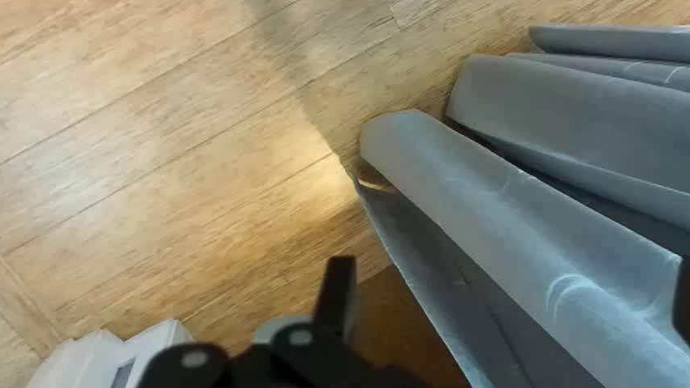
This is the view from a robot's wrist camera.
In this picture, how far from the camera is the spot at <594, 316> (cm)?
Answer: About 37 centimetres from the camera.
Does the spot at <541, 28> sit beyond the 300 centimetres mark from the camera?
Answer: No.
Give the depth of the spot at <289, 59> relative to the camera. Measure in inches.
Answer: 45 inches, roughly.
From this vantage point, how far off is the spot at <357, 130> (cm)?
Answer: Estimated at 120 centimetres.
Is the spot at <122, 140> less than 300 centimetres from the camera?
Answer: Yes.
